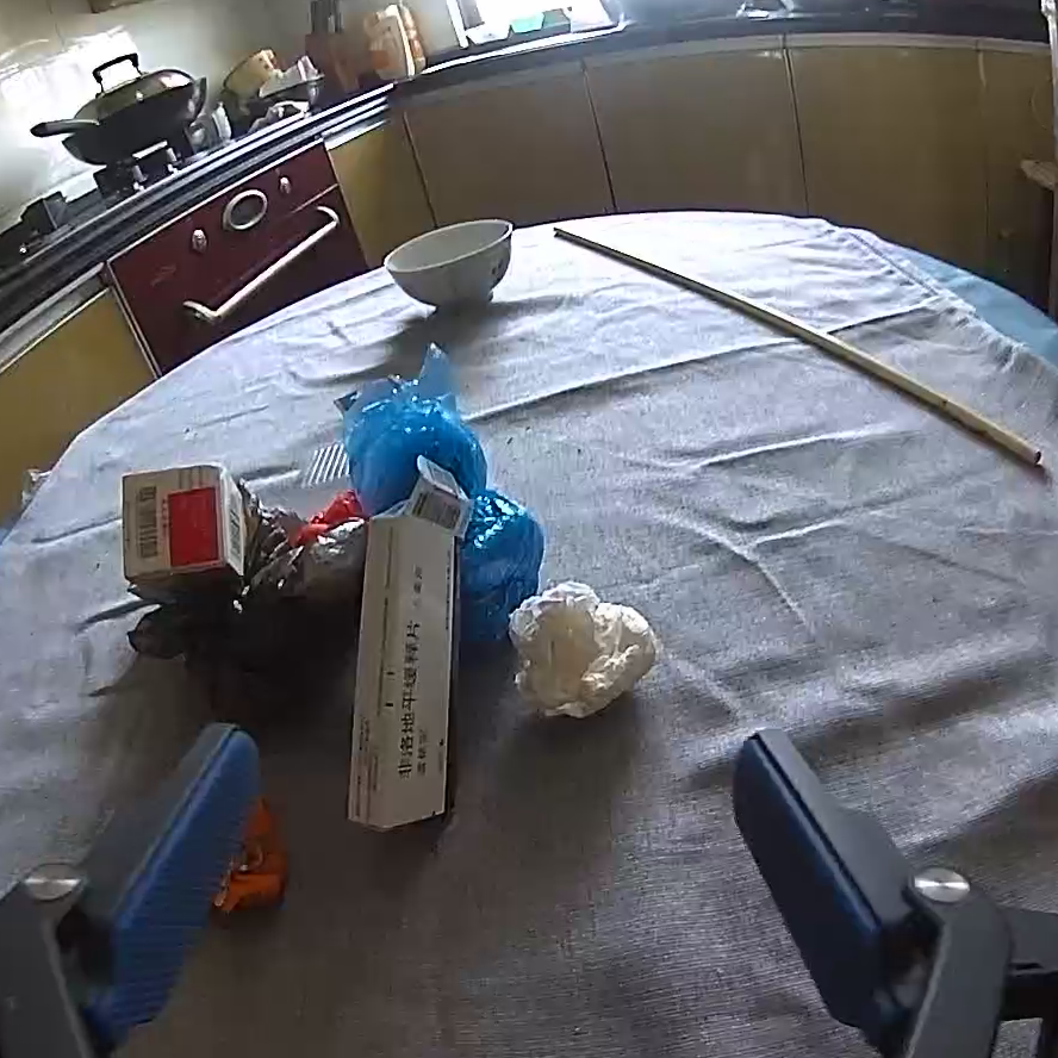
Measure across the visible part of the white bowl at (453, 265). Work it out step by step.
Actual span ≈ 10.3 cm
Opposite edges: (388, 272), (510, 257)
Span in pixels = √((510 - 388)² + (272 - 257)²) = 123 px
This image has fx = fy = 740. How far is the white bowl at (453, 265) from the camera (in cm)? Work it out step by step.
Depth = focal length × actual span / span in pixels = 740 × 10.3 / 123 = 62.0 cm
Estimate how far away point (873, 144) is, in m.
1.18
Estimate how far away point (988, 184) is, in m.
1.13
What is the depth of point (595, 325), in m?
0.53
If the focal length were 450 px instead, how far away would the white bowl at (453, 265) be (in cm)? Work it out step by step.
Depth = focal length × actual span / span in pixels = 450 × 10.3 / 123 = 37.7 cm
